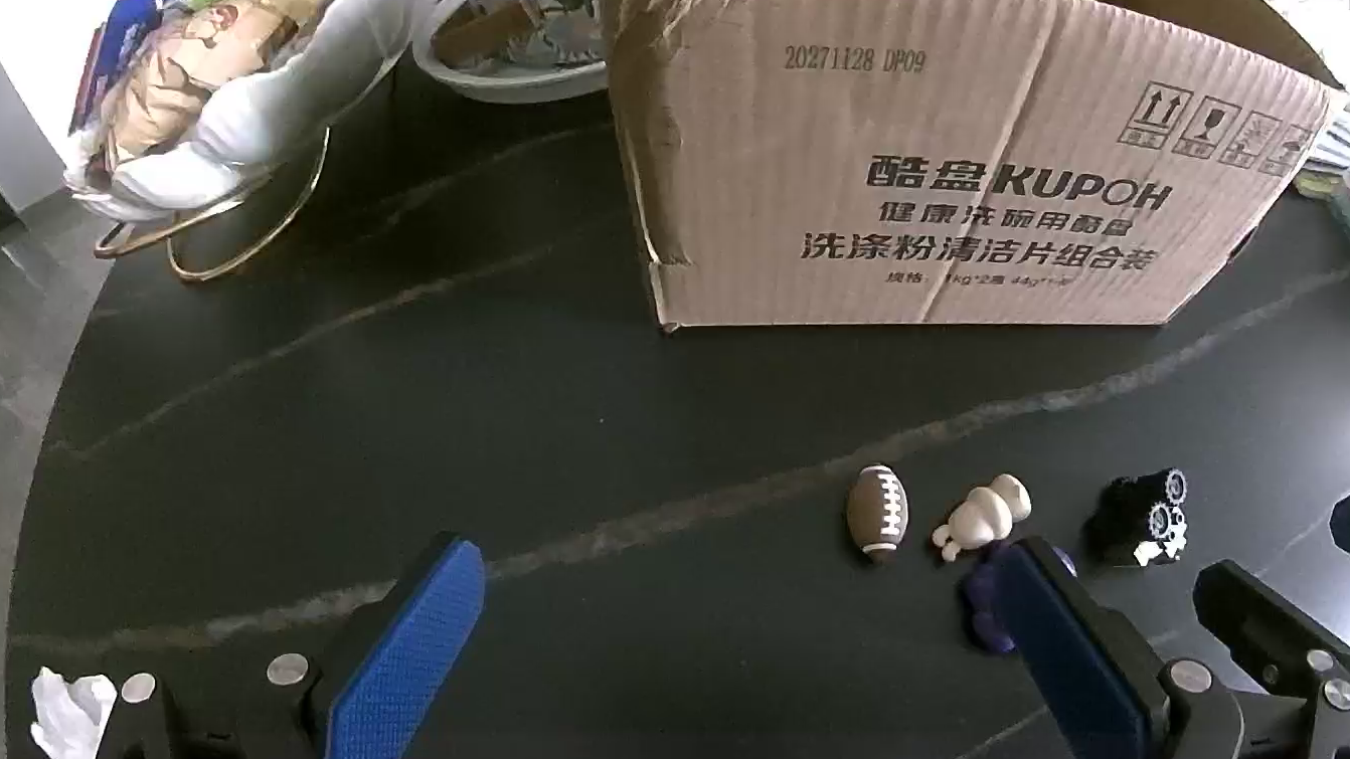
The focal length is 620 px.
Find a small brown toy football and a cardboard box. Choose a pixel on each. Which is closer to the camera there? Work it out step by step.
Small brown toy football: pixel (877, 505), depth ≈ 19.1 cm
Cardboard box: pixel (905, 78), depth ≈ 13.4 cm
Depths: 13.4 < 19.1
Closer: cardboard box
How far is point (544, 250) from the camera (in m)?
0.267
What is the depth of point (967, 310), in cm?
23.0
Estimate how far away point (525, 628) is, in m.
0.187
